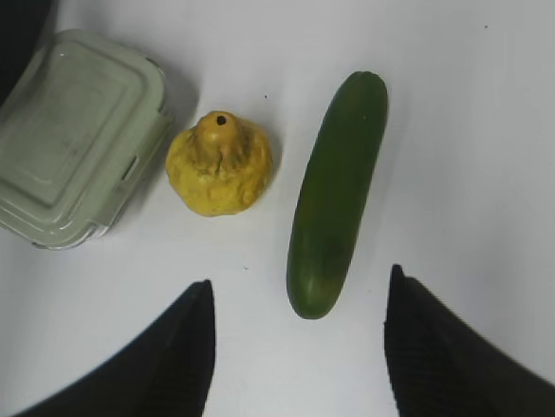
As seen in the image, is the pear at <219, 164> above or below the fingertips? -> above
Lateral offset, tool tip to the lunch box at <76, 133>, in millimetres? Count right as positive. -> -143
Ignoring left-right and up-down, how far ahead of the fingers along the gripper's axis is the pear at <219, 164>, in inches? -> 7.0
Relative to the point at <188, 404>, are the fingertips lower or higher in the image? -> higher
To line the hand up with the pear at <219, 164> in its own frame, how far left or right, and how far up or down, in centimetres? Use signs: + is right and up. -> (-4.7, -2.1)
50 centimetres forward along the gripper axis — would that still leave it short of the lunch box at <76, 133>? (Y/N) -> N
